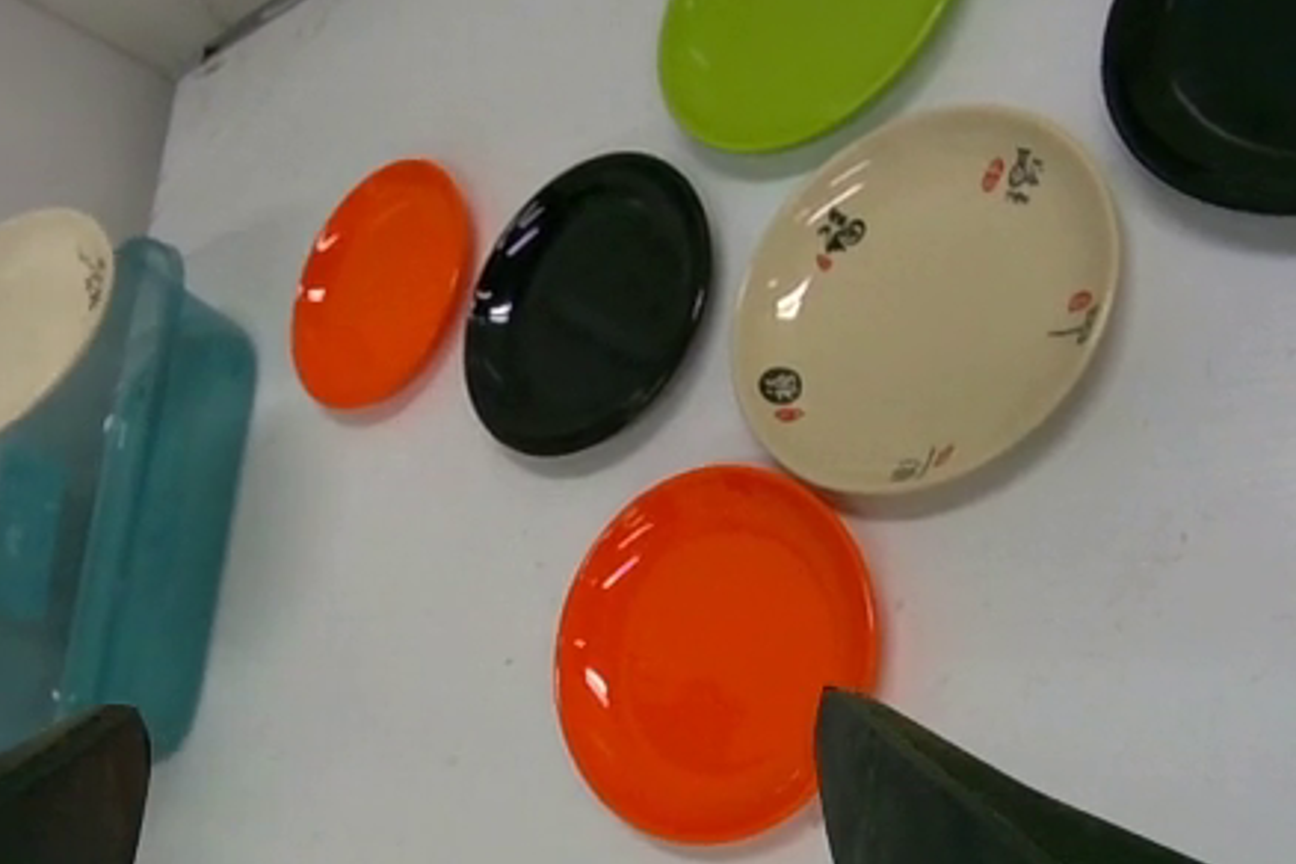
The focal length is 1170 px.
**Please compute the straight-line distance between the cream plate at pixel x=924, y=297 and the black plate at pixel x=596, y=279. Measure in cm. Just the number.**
16.8

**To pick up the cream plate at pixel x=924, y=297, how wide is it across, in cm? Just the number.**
15.0

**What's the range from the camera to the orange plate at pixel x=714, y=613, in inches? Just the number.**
18.6

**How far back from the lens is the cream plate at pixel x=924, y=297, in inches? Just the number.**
17.4

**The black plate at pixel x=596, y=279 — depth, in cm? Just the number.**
55.7

